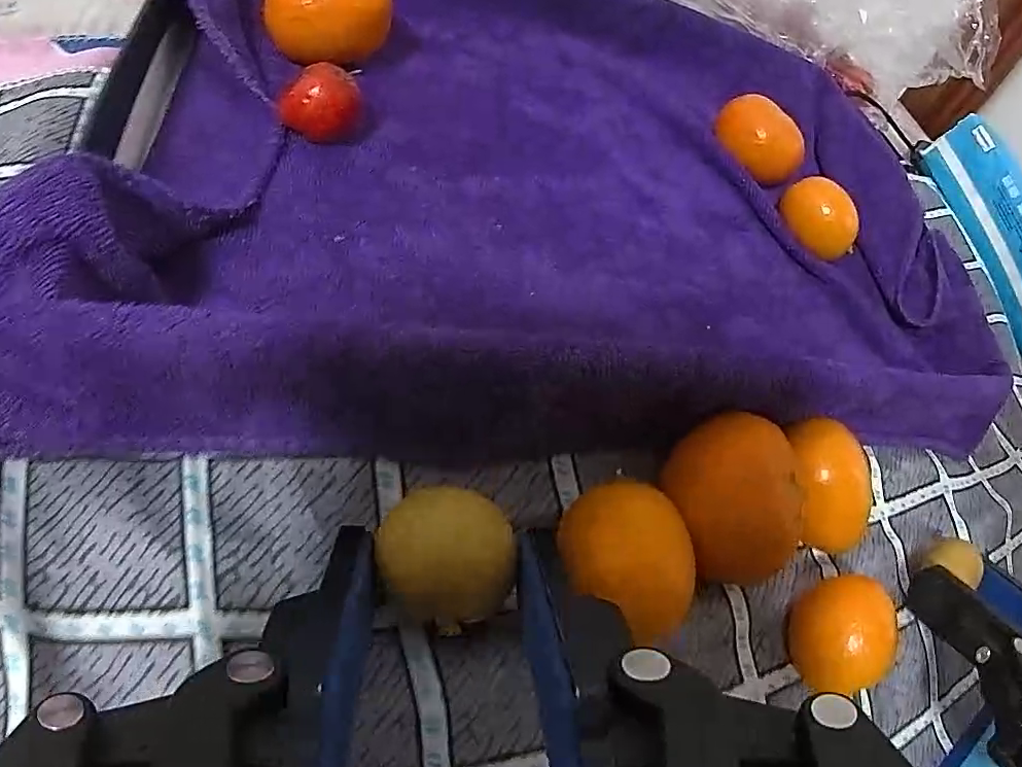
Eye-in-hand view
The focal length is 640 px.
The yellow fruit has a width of 0.025 m.
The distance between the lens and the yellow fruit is 0.109 m.
